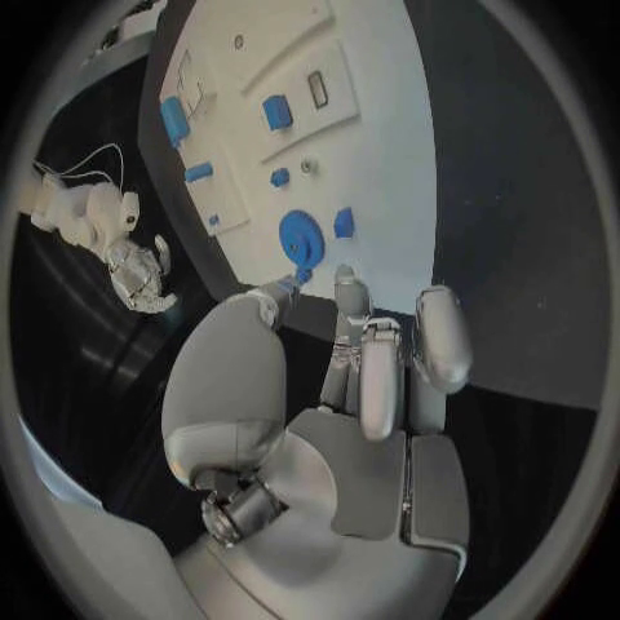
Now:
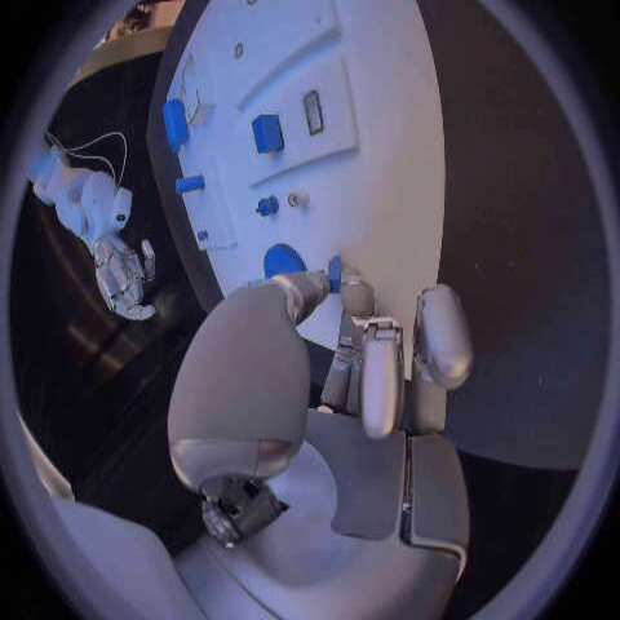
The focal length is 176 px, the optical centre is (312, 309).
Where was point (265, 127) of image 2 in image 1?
[272, 107]
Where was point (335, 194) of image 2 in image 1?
[342, 157]
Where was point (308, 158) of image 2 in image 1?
[316, 129]
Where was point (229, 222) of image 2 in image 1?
[240, 201]
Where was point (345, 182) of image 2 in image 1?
[351, 146]
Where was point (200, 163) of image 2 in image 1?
[206, 151]
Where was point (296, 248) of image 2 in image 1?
[310, 212]
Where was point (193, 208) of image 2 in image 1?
[200, 197]
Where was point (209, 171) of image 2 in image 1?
[217, 156]
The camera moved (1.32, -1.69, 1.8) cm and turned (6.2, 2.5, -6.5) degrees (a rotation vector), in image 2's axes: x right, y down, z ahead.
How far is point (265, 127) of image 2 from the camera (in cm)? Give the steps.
Match in image 1: (272, 107)
Lens distortion: too large to triangulate
Depth by eye ≈ 9.6 cm
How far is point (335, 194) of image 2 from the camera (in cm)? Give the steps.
Match in image 1: (342, 157)
Lens distortion: too large to triangulate
Depth by eye ≈ 11.7 cm
